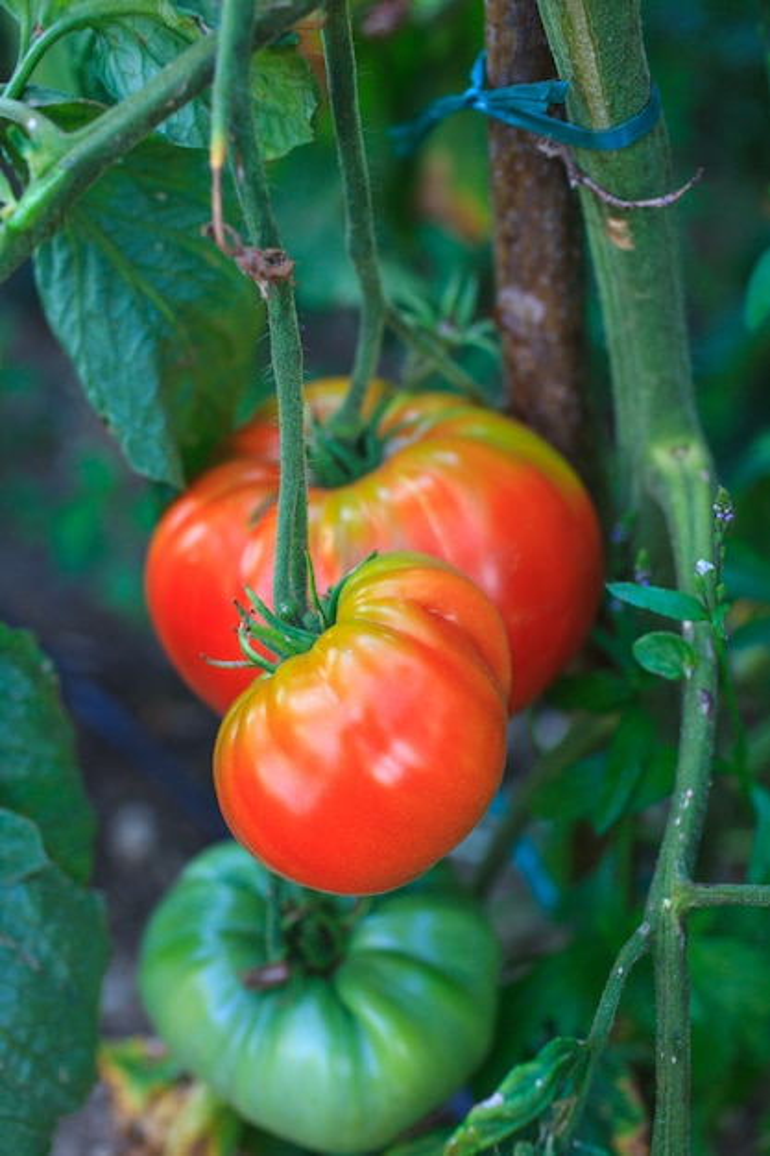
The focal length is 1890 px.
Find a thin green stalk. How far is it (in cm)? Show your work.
Pixel: (604, 1025)
Edge pixels: (562, 1149), (641, 924)
Size in pixels = √((641 - 562)² + (1149 - 924)²) = 238 px
True size ≈ 4.7 cm
Distance from the camera = focal length × true size / size in pixels = 1890 × 4.7 / 238 = 37.3 cm
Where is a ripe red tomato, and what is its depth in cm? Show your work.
Pixel: (386, 508)
Edge pixels: (150, 549), (593, 516)
Size in pixels = √((593 - 150)² + (549 - 516)²) = 444 px
True size ≈ 10.7 cm
Distance from the camera = focal length × true size / size in pixels = 1890 × 10.7 / 444 = 45.5 cm
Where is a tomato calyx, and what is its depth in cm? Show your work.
Pixel: (285, 626)
Edge pixels: (216, 665), (373, 556)
Size in pixels = √((373 - 216)² + (665 - 556)²) = 191 px
True size ≈ 3.9 cm
Distance from the camera = focal length × true size / size in pixels = 1890 × 3.9 / 191 = 38.6 cm
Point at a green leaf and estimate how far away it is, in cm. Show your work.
Pixel: (154, 311)
Edge pixels: (128, 159), (180, 484)
Size in pixels = √((180 - 128)² + (484 - 159)²) = 329 px
True size ≈ 8.0 cm
Distance from the camera = focal length × true size / size in pixels = 1890 × 8.0 / 329 = 46.0 cm
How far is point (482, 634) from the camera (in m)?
0.38
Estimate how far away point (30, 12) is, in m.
0.40
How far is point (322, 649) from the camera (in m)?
0.38
